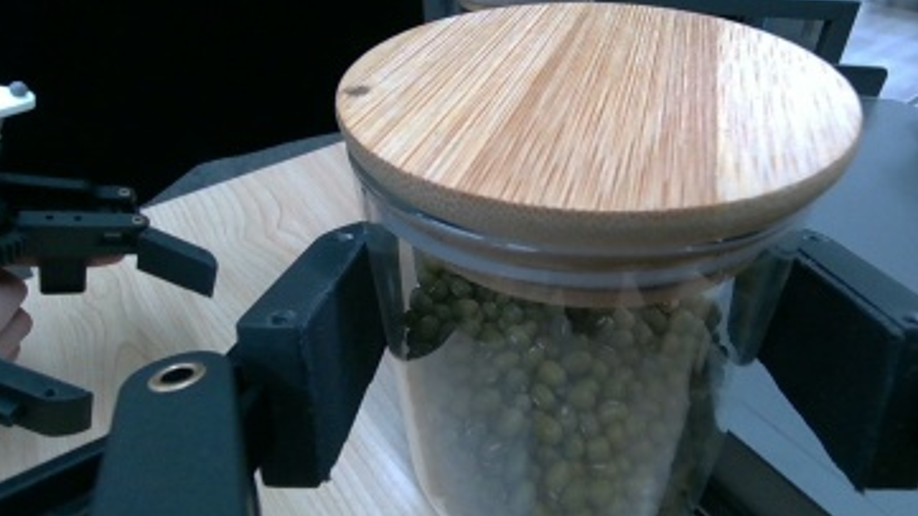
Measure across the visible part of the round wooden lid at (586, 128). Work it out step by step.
Real span ≈ 6.0 cm
Edges: (342, 128), (860, 128)
Span in pixels = 860 - 342 = 518 px
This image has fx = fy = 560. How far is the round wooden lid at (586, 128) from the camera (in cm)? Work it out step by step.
Distance from the camera = focal length × real span / span in pixels = 560 × 6.0 / 518 = 6.5 cm
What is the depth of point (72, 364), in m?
0.296
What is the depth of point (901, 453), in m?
0.069
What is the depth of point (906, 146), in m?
0.263
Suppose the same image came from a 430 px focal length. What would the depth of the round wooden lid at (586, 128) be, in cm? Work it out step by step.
Distance from the camera = focal length × real span / span in pixels = 430 × 6.0 / 518 = 5.0 cm
